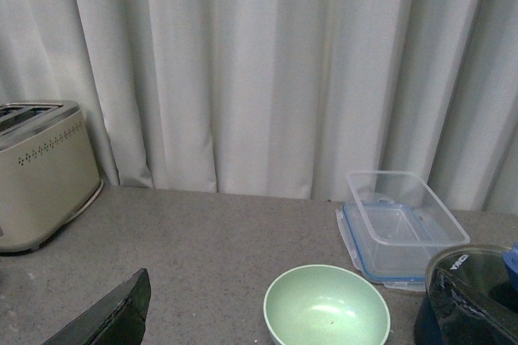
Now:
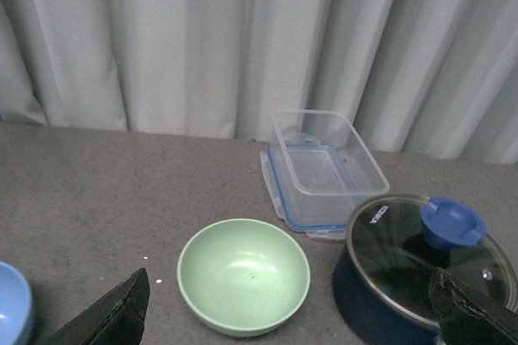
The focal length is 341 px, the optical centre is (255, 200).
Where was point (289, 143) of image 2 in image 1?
[363, 201]
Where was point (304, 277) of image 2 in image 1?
[383, 322]
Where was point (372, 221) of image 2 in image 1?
[452, 268]
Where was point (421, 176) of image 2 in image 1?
[507, 235]
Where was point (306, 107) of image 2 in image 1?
[379, 168]
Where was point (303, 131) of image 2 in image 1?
[376, 191]
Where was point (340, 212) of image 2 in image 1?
[418, 264]
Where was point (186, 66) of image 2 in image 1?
[270, 136]
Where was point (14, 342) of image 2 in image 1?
out of view
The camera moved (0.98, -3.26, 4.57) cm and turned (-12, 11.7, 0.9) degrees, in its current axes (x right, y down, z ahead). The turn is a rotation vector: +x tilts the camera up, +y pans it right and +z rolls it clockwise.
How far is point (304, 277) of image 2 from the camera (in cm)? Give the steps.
Same point in image 1: (383, 322)
Lens distortion: small
With the camera's turn undone = (383, 322) rotated by (12, -11.7, -0.9) degrees = (305, 240)
Parallax in y = 240 − 277 = -37 px
Pixels from centre = 240 − 200 = 40 px
Depth = (focal length × move down − pixels from centre × move ahead) ÷ parallax = (341 × (-3.26) − 40 × 4.57) ÷ (-37) = (-1111.66 − 182.8) ÷ (-37) = -1294.46 ÷ (-37) = 35.0 cm
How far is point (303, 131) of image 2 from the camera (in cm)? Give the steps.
Same point in image 1: (376, 191)
Lens distortion: small
With the camera's turn undone = (376, 191) rotated by (12, -11.7, -0.9) degrees = (303, 119)
Parallax in y = 119 − 131 = -12 px
Pixels from centre = 119 − 200 = -81 px
Depth = (focal length × move down − pixels from centre × move ahead) ÷ parallax = (341 × (-3.26) − (-81) × 4.57) ÷ (-12) = (-1111.66 − (-370.17)) ÷ (-12) = -741.49 ÷ (-12) = 61.8 cm
